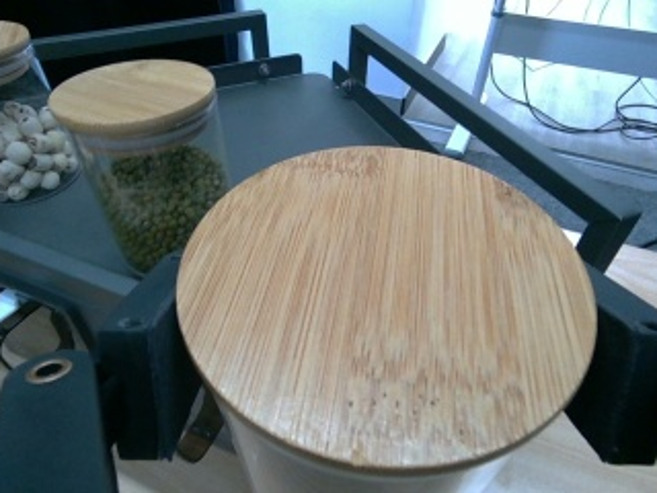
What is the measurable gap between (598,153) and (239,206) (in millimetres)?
1881

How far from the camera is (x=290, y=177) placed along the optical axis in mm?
92

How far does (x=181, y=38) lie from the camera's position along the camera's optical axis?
1.143 feet

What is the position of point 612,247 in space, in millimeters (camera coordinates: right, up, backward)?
(120, 0, -188)

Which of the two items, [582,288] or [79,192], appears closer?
[582,288]

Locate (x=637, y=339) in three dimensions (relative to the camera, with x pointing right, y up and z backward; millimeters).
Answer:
(46, -14, -66)

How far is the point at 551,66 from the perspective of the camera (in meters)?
2.129

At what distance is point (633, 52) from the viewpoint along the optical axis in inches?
58.53

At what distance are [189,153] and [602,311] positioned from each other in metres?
0.162

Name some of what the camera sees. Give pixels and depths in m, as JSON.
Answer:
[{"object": "tray floor", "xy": [302, 116], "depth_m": 0.348}, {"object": "green jar", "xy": [144, 155], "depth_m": 0.176}]

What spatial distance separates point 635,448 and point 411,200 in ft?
0.182

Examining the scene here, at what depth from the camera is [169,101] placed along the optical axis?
0.577 feet

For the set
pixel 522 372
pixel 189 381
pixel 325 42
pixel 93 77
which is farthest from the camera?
pixel 325 42

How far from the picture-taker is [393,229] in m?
0.081

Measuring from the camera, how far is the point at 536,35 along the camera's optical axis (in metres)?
1.552

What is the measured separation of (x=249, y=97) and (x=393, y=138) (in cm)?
13.0

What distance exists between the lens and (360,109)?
0.356 meters

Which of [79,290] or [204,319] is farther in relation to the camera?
[79,290]
